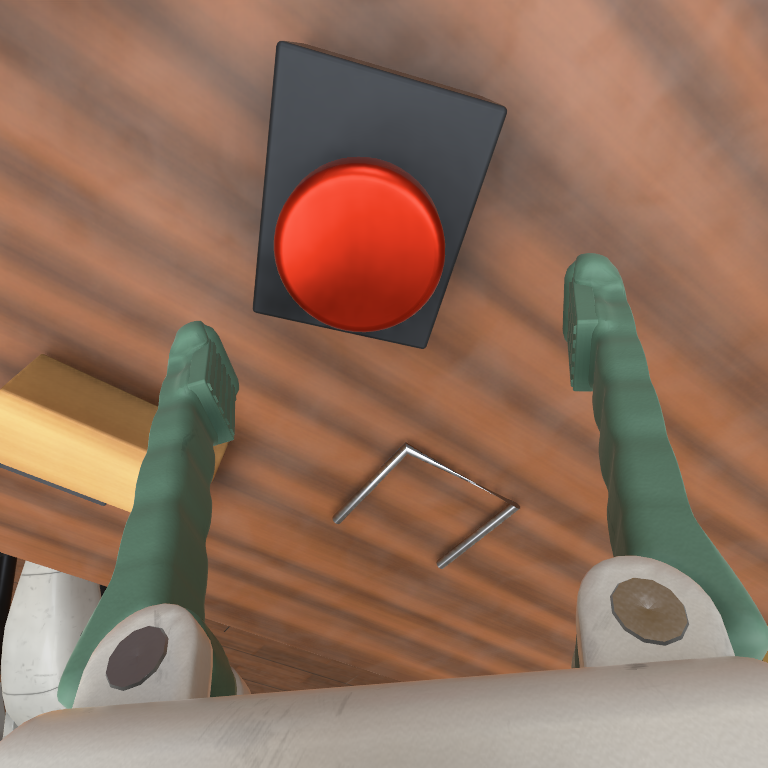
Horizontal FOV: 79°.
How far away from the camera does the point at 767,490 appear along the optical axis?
339 mm

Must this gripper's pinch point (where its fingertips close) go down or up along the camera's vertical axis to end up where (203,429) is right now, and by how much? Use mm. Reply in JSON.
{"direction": "down", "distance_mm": 35}

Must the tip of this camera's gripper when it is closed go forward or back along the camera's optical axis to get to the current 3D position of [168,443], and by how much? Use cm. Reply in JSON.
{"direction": "back", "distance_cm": 5.2}

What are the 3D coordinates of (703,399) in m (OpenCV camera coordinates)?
(0.200, 0.010, 0.292)

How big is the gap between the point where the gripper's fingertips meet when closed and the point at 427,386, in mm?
118

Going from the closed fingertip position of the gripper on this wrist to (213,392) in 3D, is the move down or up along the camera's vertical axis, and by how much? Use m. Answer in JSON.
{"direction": "down", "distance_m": 0.024}

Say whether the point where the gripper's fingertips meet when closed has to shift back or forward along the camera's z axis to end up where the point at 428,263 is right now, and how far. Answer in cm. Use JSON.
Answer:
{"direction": "back", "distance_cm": 2.5}

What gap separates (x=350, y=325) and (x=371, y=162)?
5.2cm

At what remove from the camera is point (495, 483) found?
0.337m

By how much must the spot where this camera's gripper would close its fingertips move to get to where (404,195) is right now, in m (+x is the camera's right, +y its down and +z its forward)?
(0.004, -0.035, -0.037)

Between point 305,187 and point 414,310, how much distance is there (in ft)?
0.171

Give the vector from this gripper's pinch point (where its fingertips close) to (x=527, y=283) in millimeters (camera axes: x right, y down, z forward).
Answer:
(74, -32, 73)

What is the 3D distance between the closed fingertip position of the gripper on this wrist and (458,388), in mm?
124

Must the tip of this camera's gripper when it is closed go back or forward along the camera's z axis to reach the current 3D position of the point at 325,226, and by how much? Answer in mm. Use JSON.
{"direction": "back", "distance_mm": 31}

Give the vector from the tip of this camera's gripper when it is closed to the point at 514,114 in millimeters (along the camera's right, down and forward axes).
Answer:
(55, -96, 28)

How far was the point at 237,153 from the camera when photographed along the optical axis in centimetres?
21.4

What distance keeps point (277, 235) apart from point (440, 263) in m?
0.053

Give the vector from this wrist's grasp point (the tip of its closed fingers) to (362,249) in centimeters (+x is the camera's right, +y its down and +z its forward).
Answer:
(-0.9, -2.1, -2.7)

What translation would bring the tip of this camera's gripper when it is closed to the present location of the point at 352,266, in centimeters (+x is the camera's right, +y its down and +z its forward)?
(-1.2, -1.7, -2.4)

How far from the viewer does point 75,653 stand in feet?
0.256
